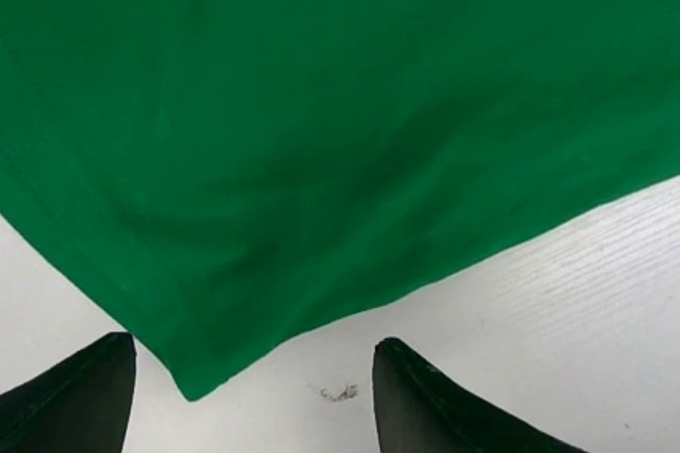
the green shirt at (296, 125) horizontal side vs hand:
right
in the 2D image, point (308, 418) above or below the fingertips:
below
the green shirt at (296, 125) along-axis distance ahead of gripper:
9.5 centimeters
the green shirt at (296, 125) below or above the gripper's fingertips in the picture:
above
